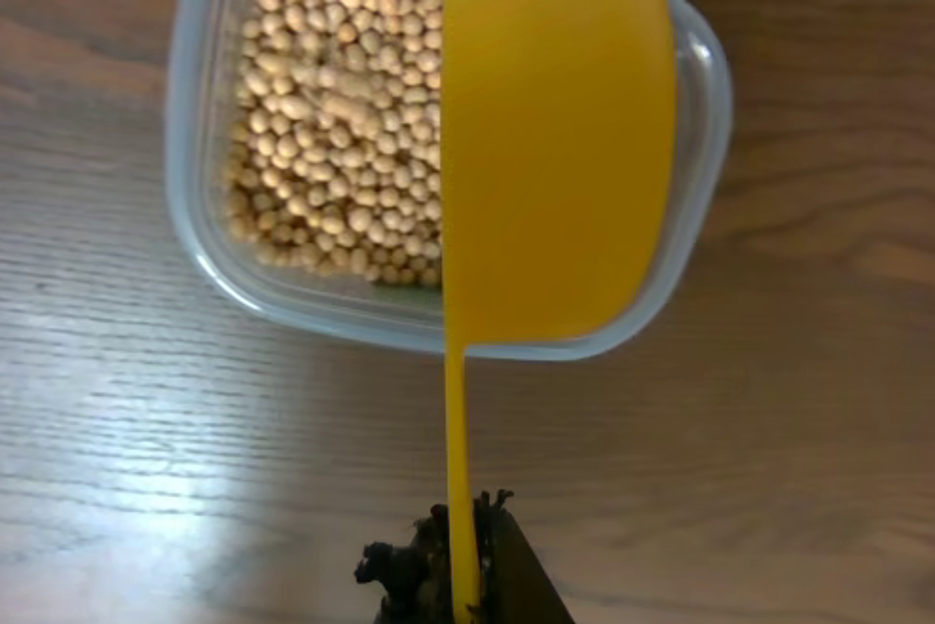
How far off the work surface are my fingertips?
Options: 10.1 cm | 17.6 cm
17.6 cm
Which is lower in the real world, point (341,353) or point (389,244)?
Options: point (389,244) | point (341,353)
point (341,353)
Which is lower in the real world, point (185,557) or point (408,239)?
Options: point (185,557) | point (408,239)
point (185,557)
